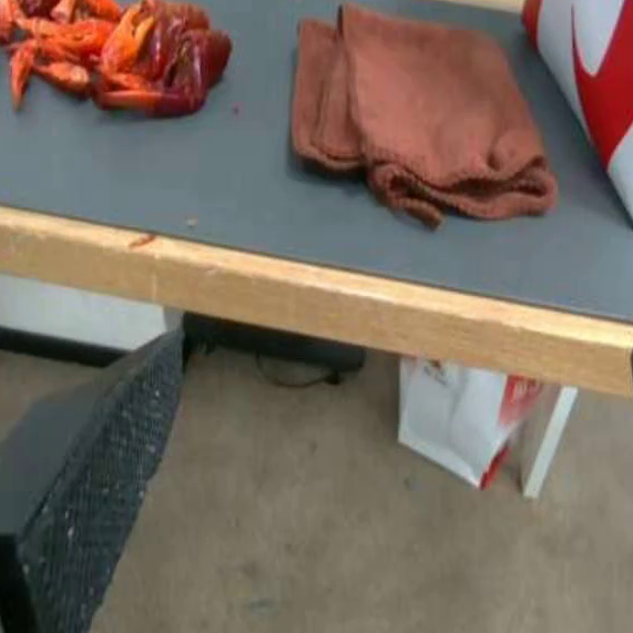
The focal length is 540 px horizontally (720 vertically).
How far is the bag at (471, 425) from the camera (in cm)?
108.5
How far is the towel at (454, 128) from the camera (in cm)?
31.1
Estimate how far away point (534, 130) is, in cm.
33.2
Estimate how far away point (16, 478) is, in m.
0.08
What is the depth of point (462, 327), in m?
0.23
